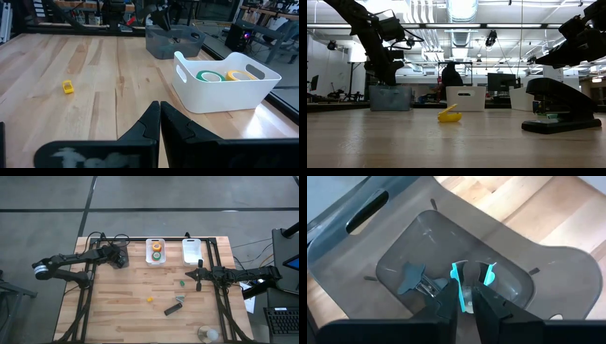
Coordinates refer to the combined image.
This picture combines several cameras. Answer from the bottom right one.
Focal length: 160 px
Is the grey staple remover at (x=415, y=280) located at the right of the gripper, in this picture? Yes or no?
No
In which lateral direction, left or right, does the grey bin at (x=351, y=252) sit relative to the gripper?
Left
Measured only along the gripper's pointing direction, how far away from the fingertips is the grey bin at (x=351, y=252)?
13.7 centimeters
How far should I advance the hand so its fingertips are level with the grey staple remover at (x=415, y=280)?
8.9 centimeters
